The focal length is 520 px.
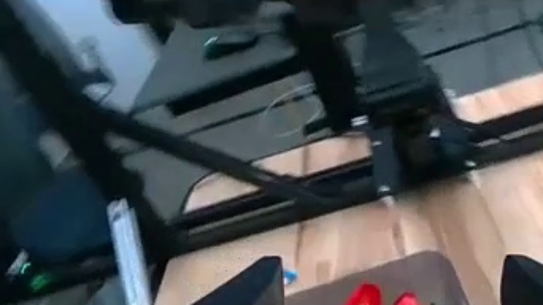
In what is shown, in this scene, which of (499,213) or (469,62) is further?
(469,62)

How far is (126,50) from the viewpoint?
3.647m

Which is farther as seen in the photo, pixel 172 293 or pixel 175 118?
pixel 175 118

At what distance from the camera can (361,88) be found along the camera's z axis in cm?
55.9

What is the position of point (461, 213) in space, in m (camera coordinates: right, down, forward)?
(0.213, 0.068, 0.551)

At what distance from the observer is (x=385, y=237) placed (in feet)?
1.873

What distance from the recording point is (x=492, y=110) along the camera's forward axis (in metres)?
0.684

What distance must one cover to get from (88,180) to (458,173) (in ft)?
1.454

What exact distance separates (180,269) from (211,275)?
0.058m

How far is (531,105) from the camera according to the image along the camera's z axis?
634 millimetres

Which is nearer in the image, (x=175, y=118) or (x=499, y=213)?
(x=499, y=213)

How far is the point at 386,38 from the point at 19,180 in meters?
1.775

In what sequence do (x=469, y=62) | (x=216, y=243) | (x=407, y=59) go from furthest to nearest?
1. (x=469, y=62)
2. (x=216, y=243)
3. (x=407, y=59)

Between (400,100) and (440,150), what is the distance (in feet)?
0.325

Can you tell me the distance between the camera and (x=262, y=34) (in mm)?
1155

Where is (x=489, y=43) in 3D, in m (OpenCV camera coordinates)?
(1.208, -0.605, 2.736)

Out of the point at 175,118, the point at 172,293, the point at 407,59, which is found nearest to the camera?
the point at 407,59

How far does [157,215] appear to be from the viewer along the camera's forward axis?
2.249 feet

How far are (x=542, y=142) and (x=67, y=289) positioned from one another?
0.672 meters

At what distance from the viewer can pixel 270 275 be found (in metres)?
0.094

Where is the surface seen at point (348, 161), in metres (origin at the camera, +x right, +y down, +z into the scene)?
(0.107, 0.012, 0.699)

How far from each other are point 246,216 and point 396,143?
22.2 centimetres

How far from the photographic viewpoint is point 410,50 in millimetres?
557
